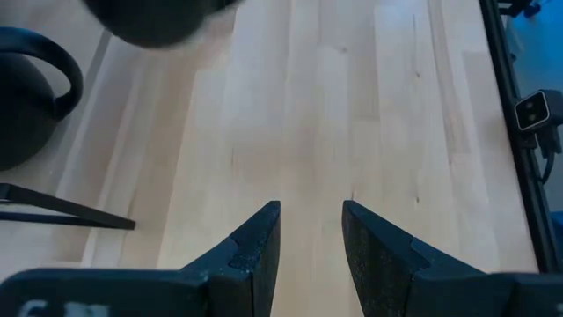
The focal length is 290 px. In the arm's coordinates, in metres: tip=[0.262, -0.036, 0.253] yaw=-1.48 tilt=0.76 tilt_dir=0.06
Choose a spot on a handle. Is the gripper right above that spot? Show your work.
Handle: pixel (22, 40)
Where the gripper would land: (287, 262)
Gap right in the picture ≈ -0.170 m
Gap up in the picture ≈ 0.111 m
Picture right, in the arm's axes = (cos(yaw), sin(yaw)) = (cos(-1.48), sin(-1.48)) = (0.091, -0.996)
Picture up, in the arm's axes = (-sin(yaw), cos(yaw)) = (0.996, 0.091)
Move = gap right · picture right + gap up · picture up = -0.170 · (0.091, -0.996) + 0.111 · (0.996, 0.091) = (0.095, 0.179) m
Target = tip + move = (0.262, -0.036) + (0.095, 0.179) = (0.357, 0.143) m
Distance to move = √(0.095² + 0.179²) = 0.203 m
Lined up (within 0.02 m)? 0.203 ≥ 0.02, so no
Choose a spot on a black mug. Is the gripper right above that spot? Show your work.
Black mug: pixel (33, 111)
Where the gripper would land: (287, 262)
Gap right in the picture ≈ -0.193 m
Gap up in the picture ≈ 0.091 m
Picture right, in the arm's axes = (cos(yaw), sin(yaw)) = (cos(-1.48), sin(-1.48)) = (0.091, -0.996)
Picture up, in the arm's axes = (-sin(yaw), cos(yaw)) = (0.996, 0.091)
Move = gap right · picture right + gap up · picture up = -0.193 · (0.091, -0.996) + 0.091 · (0.996, 0.091) = (0.073, 0.201) m
Target = tip + move = (0.262, -0.036) + (0.073, 0.201) = (0.335, 0.165) m
Distance to move = √(0.073² + 0.201²) = 0.214 m
Lined up (within 0.02 m)? 0.214 ≥ 0.02, so no
